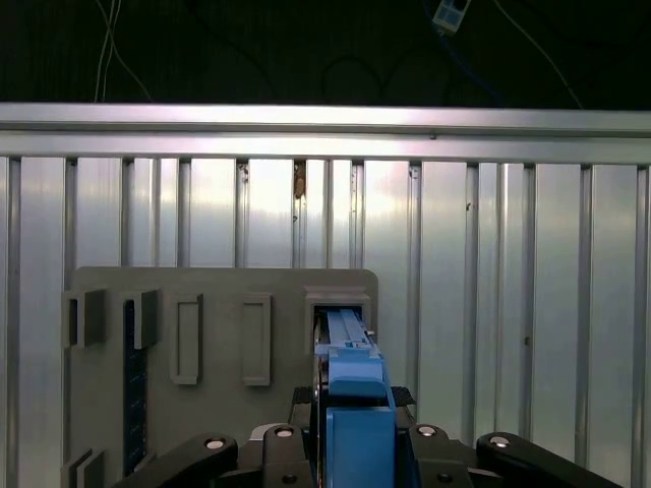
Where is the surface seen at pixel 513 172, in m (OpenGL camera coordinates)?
(0.133, 0.053, -0.280)

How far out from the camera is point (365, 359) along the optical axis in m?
0.136

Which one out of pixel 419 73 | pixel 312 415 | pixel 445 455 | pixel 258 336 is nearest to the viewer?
pixel 445 455

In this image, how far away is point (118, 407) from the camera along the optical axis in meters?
0.272

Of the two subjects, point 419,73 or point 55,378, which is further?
point 419,73

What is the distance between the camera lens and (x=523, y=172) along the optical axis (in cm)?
28.2

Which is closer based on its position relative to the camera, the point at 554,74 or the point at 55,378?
the point at 55,378

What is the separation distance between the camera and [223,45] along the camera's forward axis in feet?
3.651

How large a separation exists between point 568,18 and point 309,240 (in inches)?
49.09

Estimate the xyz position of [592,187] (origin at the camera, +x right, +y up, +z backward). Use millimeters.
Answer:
(189, 43, -280)

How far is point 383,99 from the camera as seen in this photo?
3.648ft

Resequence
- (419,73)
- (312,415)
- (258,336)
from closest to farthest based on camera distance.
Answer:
(312,415) < (258,336) < (419,73)

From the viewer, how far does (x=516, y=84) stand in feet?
3.644

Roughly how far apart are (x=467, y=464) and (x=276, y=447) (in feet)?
0.174

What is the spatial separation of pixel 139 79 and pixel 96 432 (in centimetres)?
110.2

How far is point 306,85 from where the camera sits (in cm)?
111.3

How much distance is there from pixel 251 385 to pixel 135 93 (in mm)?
1115

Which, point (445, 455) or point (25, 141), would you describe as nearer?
point (445, 455)

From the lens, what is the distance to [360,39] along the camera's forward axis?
1104mm

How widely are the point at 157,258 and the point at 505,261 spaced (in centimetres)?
24.3

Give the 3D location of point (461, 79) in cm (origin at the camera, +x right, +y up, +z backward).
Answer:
(38.2, 46.7, -110.9)

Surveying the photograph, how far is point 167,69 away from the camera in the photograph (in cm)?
112.1

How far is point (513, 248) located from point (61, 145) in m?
0.324
